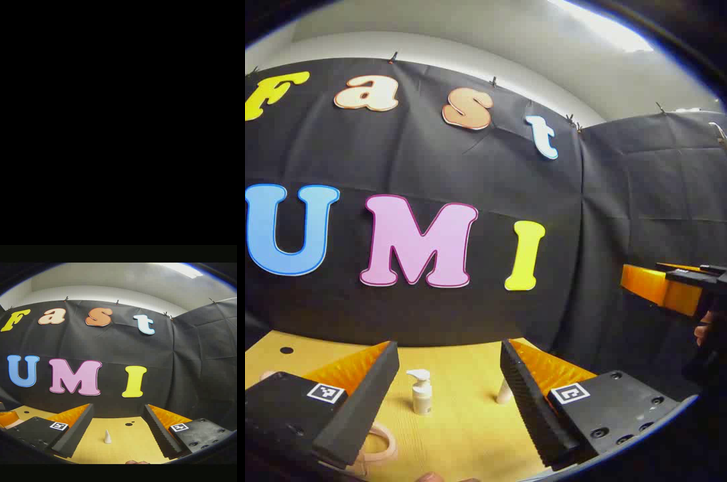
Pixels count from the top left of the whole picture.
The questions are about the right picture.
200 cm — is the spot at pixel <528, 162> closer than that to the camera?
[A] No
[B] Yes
[B]

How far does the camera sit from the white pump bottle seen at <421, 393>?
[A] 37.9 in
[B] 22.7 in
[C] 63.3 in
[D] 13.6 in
[D]

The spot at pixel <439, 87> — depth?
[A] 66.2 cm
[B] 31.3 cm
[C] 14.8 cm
[A]

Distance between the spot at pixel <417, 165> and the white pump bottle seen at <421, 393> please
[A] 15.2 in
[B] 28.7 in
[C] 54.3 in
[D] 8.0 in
[B]

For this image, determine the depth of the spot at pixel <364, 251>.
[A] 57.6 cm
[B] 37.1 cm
[A]

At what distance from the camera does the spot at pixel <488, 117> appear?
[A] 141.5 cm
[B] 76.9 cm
[B]

